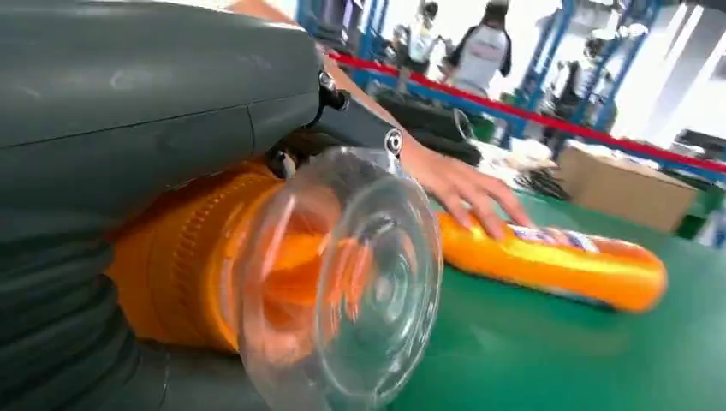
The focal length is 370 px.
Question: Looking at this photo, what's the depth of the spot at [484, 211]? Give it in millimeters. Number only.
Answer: 373

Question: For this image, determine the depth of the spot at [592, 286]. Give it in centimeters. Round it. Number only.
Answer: 37

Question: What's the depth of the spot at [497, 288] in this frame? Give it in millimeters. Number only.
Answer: 402

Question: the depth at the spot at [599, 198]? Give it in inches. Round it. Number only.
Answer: 30

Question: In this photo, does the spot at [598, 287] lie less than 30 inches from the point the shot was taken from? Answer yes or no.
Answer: yes

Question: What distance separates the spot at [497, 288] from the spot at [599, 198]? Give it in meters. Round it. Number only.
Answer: 0.51

